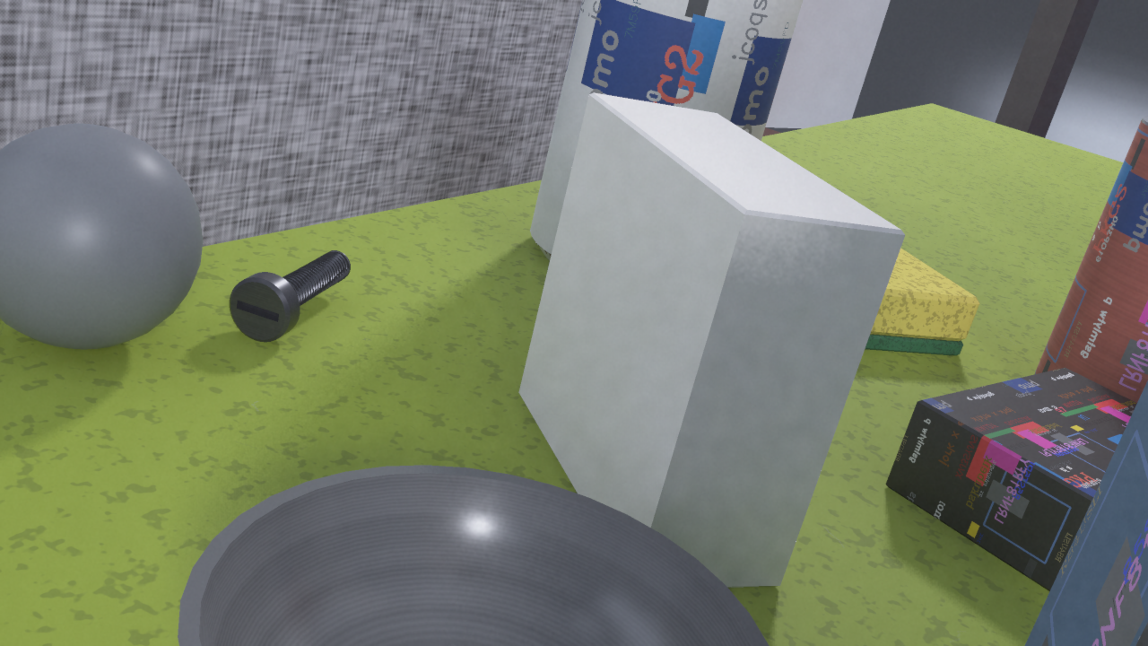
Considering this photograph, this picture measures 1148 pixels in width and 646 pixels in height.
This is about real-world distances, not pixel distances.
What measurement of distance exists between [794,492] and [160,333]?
177 mm

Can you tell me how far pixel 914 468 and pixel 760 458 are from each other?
9.3cm

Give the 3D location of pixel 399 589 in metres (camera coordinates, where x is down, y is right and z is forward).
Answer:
(0.051, -0.033, 0.218)

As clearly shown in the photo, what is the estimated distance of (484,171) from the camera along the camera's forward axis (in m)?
1.014

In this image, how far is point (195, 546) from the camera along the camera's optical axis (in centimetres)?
23.1

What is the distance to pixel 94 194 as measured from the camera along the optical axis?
265 mm

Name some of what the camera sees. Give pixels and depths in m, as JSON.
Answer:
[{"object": "box", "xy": [701, 330], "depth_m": 0.231}, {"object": "bolt", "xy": [280, 298], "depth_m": 0.315}]

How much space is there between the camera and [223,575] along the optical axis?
0.185m

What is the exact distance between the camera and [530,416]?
31.8 cm

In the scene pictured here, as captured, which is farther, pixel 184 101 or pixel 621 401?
pixel 184 101

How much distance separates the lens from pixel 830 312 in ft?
0.775

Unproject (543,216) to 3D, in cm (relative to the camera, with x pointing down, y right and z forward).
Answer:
(-4.1, -1.2, 43.6)

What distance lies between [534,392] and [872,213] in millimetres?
113

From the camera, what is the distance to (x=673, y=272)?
245 mm

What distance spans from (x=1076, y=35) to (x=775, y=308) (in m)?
2.432

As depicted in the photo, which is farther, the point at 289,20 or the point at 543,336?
the point at 289,20

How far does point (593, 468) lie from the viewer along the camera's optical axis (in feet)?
0.905

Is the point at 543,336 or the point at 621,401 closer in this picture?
the point at 621,401
